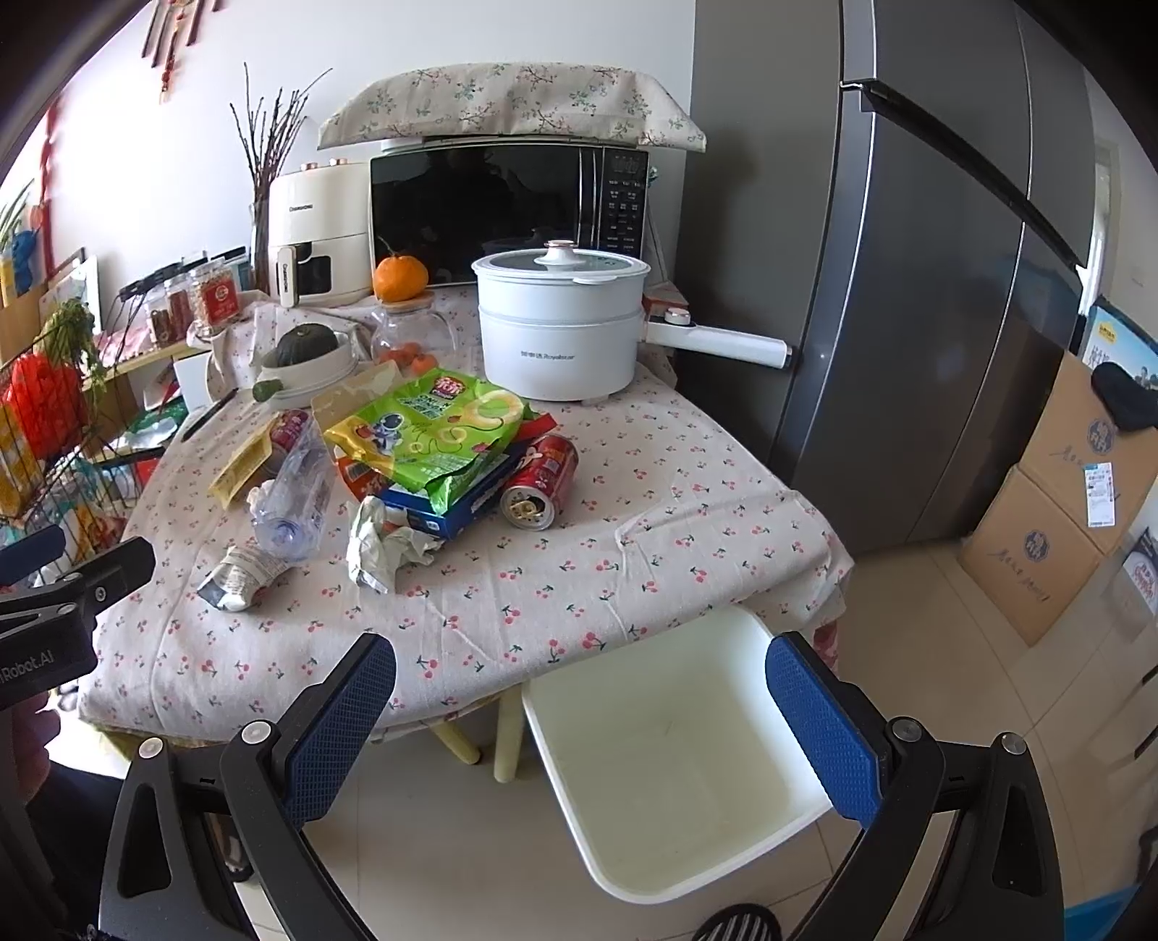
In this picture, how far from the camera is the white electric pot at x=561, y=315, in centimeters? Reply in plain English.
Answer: The camera sees the white electric pot at x=561, y=315 at a depth of 48.5 cm.
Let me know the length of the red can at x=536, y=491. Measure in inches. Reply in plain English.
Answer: The overall length of the red can at x=536, y=491 works out to 3.8 in.
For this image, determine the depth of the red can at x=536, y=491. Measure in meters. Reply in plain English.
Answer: Along the camera's viewing axis, the red can at x=536, y=491 is 0.369 m out.
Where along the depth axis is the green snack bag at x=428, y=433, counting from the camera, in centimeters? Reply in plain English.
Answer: Looking through the camera, the green snack bag at x=428, y=433 is about 39.0 cm away.
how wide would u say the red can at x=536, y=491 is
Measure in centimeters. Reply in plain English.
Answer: The red can at x=536, y=491 is roughly 4.9 cm across.
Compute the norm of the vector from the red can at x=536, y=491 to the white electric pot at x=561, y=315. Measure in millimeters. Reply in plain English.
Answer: The red can at x=536, y=491 and the white electric pot at x=561, y=315 are 241 mm apart.
